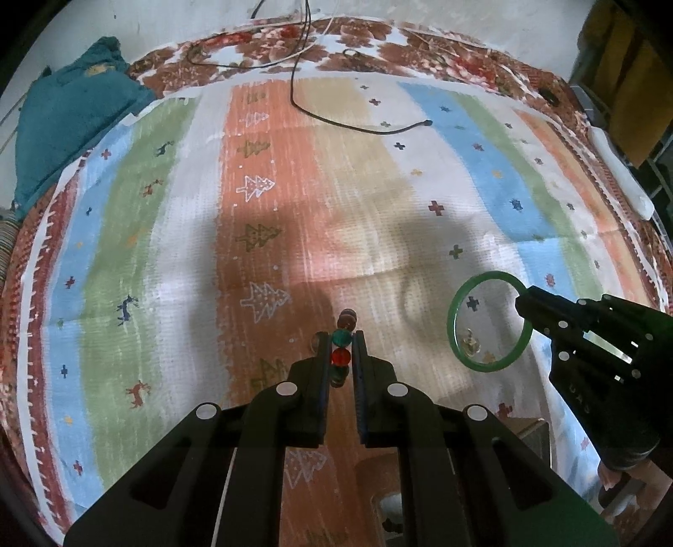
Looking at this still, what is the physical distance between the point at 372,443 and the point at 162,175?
35.0cm

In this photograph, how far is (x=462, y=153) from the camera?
12.51 inches

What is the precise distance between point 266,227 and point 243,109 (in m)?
0.23

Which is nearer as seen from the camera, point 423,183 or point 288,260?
point 288,260

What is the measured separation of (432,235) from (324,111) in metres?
0.24

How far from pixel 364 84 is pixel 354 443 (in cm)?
52.1

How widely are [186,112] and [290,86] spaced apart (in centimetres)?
18.3

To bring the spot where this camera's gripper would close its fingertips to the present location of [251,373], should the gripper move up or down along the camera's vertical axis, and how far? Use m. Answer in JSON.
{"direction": "down", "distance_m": 0.039}

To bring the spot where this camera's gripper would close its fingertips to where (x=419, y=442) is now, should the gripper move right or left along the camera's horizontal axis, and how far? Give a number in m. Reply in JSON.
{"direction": "right", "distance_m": 0.020}

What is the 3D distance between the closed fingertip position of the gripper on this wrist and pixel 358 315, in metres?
0.08

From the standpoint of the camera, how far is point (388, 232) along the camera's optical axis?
246mm

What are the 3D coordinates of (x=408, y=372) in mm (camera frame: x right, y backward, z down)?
(56, -199, 78)

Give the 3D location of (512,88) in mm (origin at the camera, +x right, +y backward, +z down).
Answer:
(524, -498, -580)

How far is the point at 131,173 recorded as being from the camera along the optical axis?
25.2 cm

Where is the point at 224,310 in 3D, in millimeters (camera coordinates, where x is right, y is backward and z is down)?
(-97, -199, 27)

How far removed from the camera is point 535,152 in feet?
1.24

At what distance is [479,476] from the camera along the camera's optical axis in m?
0.04

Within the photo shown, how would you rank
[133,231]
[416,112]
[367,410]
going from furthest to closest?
[416,112] → [133,231] → [367,410]

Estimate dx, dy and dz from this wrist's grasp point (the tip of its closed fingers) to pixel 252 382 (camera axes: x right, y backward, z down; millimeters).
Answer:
(-68, -48, 45)

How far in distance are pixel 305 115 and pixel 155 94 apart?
14.87 inches

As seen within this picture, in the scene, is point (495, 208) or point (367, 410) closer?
point (367, 410)

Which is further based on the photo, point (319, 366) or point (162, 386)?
point (162, 386)

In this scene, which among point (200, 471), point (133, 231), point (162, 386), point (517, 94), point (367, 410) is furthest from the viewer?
point (517, 94)

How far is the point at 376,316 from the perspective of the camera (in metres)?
0.21

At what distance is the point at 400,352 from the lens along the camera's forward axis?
0.672 ft

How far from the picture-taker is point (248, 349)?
189 millimetres

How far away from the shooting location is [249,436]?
0.05 m
